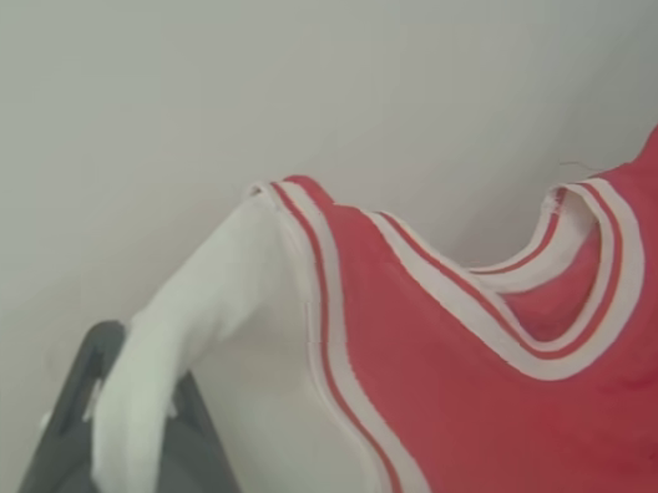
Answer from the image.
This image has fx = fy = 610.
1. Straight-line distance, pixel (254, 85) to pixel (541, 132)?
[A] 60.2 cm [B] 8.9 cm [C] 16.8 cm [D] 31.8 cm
C
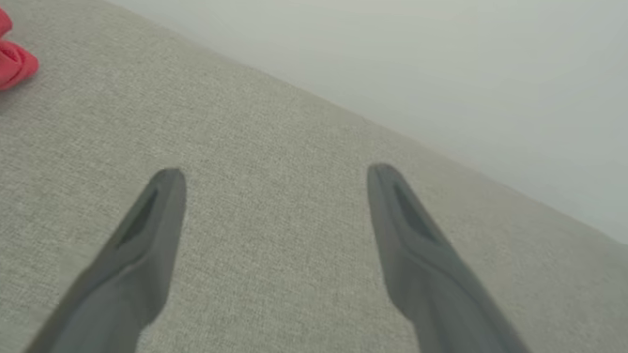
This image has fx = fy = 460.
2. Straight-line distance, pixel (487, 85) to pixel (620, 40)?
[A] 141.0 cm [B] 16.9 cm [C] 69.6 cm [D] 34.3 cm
B
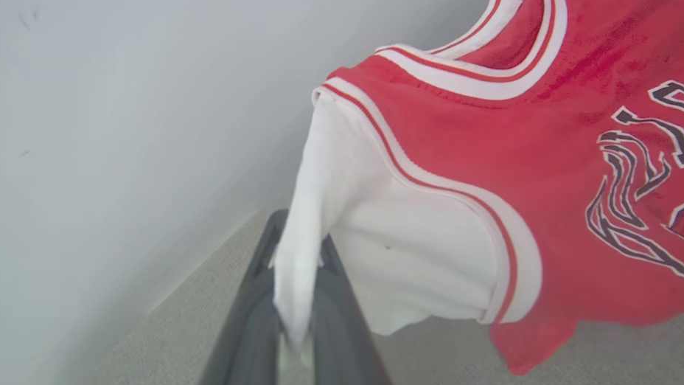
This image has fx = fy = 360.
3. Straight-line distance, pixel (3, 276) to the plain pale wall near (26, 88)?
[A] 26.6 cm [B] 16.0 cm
A
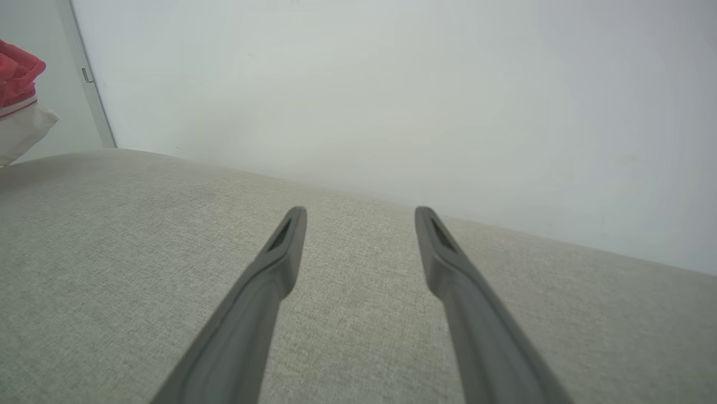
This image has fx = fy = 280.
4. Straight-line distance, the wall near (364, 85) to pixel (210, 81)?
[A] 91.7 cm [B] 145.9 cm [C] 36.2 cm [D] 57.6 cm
C
